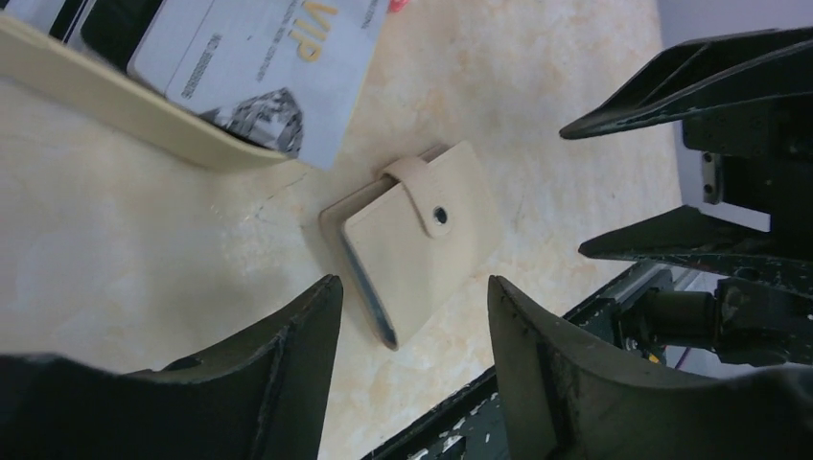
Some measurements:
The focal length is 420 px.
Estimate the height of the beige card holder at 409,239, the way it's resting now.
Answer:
2.4 cm.
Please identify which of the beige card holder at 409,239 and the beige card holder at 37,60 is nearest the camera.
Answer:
The beige card holder at 37,60.
